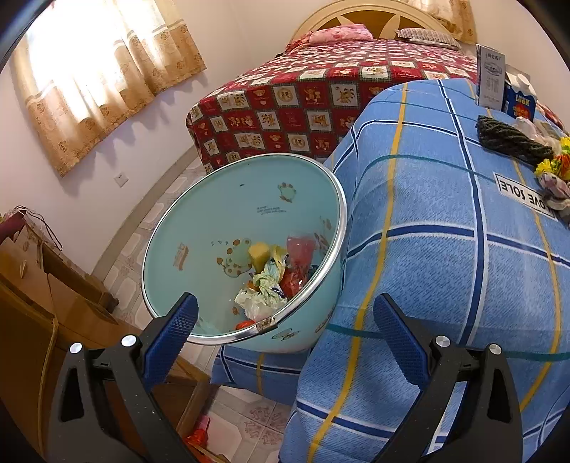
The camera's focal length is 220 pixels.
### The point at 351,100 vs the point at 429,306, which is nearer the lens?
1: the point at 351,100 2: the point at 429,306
2

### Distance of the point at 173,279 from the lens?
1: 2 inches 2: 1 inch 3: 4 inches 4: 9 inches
4

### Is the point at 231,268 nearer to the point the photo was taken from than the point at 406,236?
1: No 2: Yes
1

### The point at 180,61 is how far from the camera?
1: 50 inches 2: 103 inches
1

